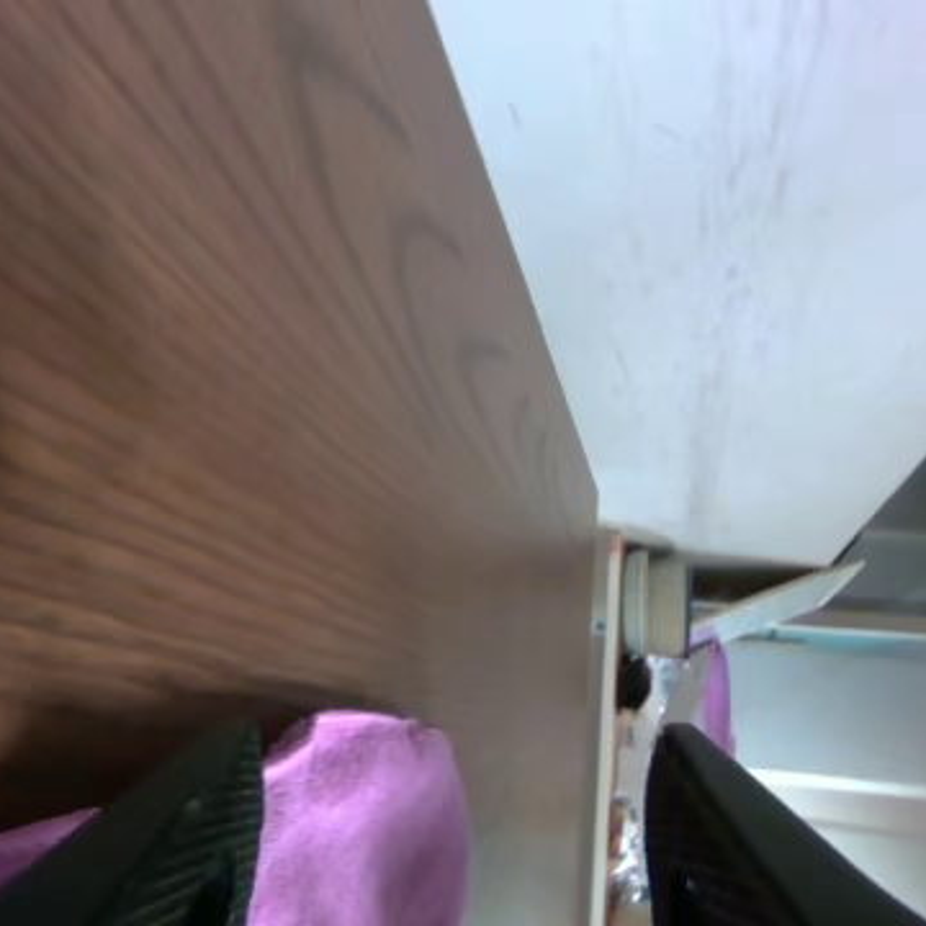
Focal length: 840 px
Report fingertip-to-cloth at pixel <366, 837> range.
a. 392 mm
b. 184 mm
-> b
